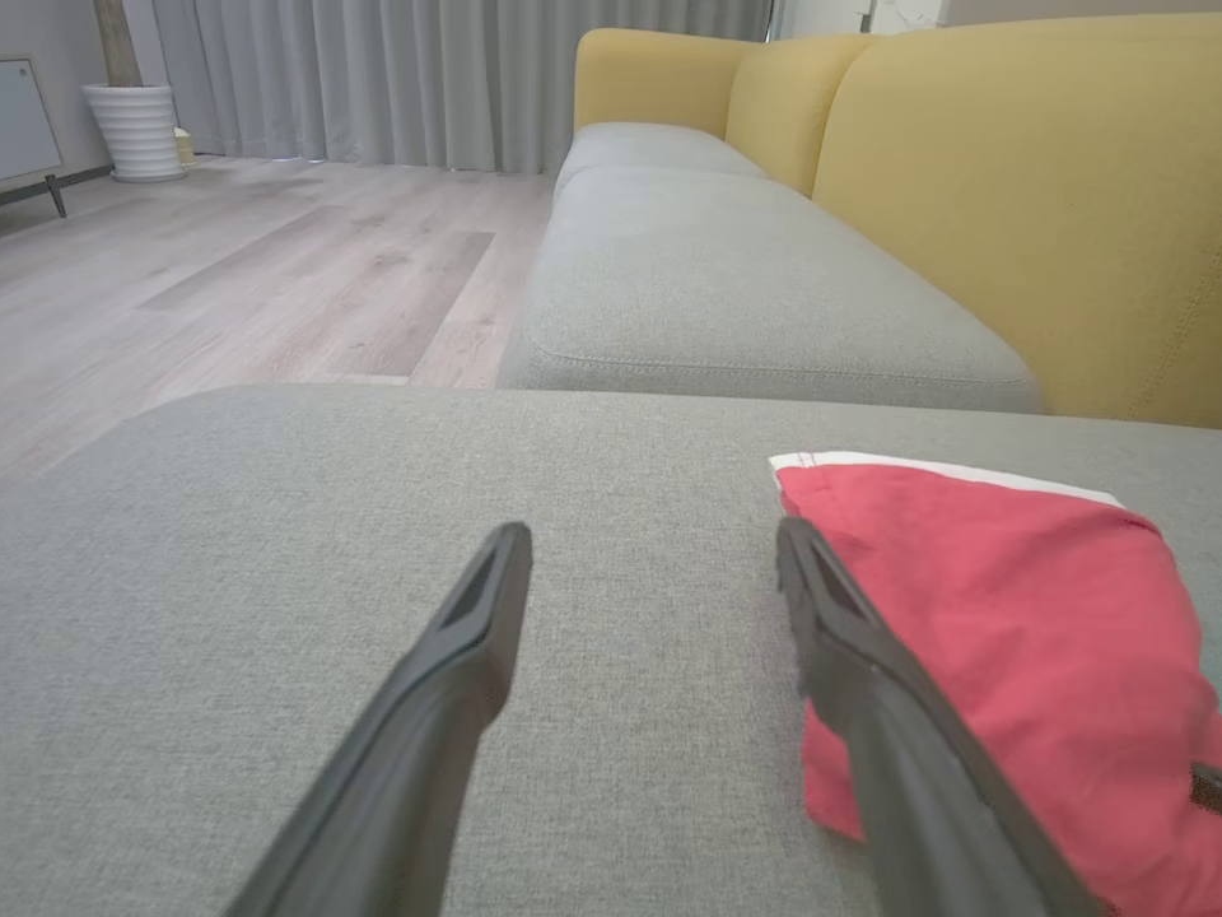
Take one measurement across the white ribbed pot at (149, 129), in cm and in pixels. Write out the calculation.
Real span ≈ 27.8 cm
Endpoints: (104, 136), (175, 125)
Span in pixels = √((175 - 104)² + (136 - 125)²) = 72 px
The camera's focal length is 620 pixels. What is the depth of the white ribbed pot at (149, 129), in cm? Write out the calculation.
Depth = focal length × real span / span in pixels = 620 × 27.8 / 72 = 239.4 cm
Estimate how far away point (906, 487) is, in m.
0.243
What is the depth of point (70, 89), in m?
2.364
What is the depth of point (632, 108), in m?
2.529
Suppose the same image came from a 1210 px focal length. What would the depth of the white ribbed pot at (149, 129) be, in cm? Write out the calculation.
Depth = focal length × real span / span in pixels = 1210 × 27.8 / 72 = 467.2 cm
